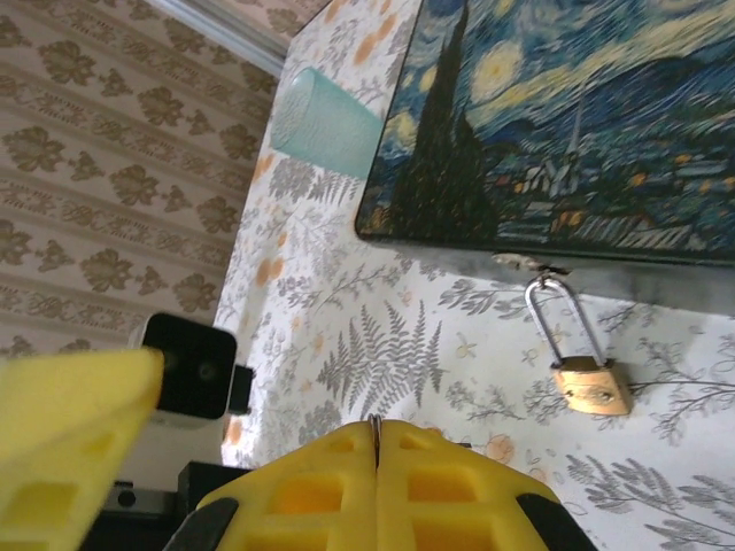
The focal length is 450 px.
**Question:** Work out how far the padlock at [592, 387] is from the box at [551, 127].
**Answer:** 11.7 cm

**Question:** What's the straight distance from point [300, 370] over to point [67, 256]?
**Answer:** 44.3 cm

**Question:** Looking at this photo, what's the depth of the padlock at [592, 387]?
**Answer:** 20.4 cm

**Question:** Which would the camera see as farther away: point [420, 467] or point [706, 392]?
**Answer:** point [706, 392]

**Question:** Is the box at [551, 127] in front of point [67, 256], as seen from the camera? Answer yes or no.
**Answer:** yes

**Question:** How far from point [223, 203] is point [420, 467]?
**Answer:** 78.7 cm

